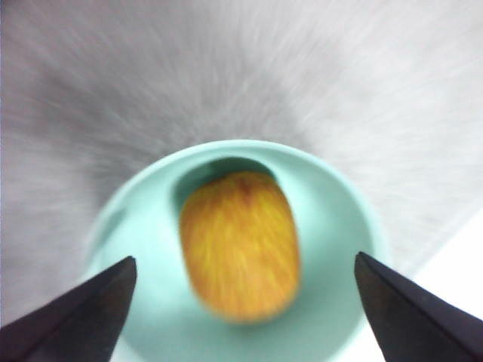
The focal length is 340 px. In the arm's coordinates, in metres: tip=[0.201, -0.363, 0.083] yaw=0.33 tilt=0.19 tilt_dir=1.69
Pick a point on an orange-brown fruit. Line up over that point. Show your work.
Orange-brown fruit: at (241, 245)
Where the gripper would land: (247, 244)
Gap right in the image ≈ -0.002 m
Gap up in the image ≈ 0.000 m
Image right, in the arm's axes = (cos(yaw), sin(yaw)) = (cos(0.33), sin(0.33)) = (0.946, 0.324)
Image up, in the arm's axes = (-sin(yaw), cos(yaw)) = (-0.324, 0.946)
Move = gap right × image right + gap up × image up = -0.002 × (0.946, 0.324) + 0.000 × (-0.324, 0.946) = (-0.002, -0.001) m
Target = tip + move = (0.201, -0.363) + (-0.002, -0.001) = (0.199, -0.364) m
Distance to move = √((-0.002)² + (-0.001)²) = 0.002 m
Lined up before moving (within 0.02 m)? 0.002 < 0.02, so yes
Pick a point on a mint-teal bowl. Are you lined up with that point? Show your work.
Mint-teal bowl: at (332, 289)
Where the gripper would land: (247, 244)
Gap right in the image ≈ 0.050 m
Gap up in the image ≈ -0.046 m
Image right, in the arm's axes = (cos(yaw), sin(yaw)) = (cos(0.33), sin(0.33)) = (0.946, 0.324)
Image up, in the arm's axes = (-sin(yaw), cos(yaw)) = (-0.324, 0.946)
Move = gap right × image right + gap up × image up = 0.050 × (0.946, 0.324) + (-0.046) × (-0.324, 0.946) = (0.062, -0.027) m
Target = tip + move = (0.201, -0.363) + (0.062, -0.027) = (0.263, -0.390) m
Distance to move = √(0.062² + (-0.027)²) = 0.068 m
Lined up (within 0.02 m)? 0.068 ≥ 0.02, so no
